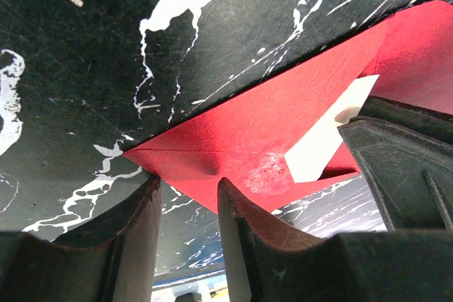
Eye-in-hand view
- Fingertips to the envelope seen at 418,50: how far in inches? A rough figure will do.
- About 5 in
